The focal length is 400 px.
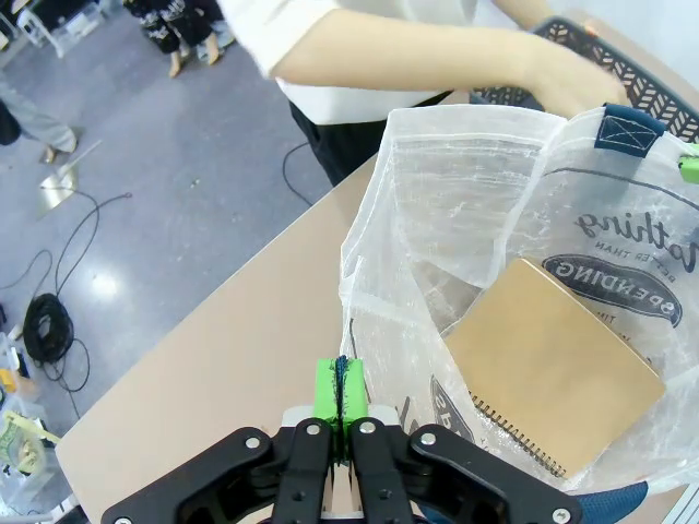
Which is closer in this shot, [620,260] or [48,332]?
[620,260]

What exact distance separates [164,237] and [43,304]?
0.802 meters

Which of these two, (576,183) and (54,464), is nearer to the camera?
(576,183)

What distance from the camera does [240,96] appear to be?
1.798 m

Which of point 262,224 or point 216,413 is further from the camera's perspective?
point 262,224

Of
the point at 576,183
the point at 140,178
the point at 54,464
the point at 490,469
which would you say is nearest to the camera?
the point at 490,469

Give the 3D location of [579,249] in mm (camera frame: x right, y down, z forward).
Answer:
(179, -16, 261)

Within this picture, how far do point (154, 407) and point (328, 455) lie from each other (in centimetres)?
41.7

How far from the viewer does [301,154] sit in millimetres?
1605

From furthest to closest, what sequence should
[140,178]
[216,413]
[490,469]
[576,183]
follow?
[140,178], [216,413], [576,183], [490,469]

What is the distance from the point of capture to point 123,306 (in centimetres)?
150.8

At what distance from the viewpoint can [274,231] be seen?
1497mm

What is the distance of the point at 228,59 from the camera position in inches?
76.06

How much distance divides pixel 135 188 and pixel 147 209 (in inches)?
6.74

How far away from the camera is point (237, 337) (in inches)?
17.33

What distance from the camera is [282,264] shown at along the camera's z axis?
1.513 feet

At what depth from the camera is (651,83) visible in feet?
1.295

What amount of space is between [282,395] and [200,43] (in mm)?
2152

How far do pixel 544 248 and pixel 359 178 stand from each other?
0.867 feet

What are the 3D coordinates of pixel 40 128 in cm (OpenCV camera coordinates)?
(-174.6, -82.6, 172.2)

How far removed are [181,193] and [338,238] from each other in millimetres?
1413

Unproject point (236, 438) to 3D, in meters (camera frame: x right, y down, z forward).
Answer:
(-0.030, 0.048, 0.103)

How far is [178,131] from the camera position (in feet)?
5.877
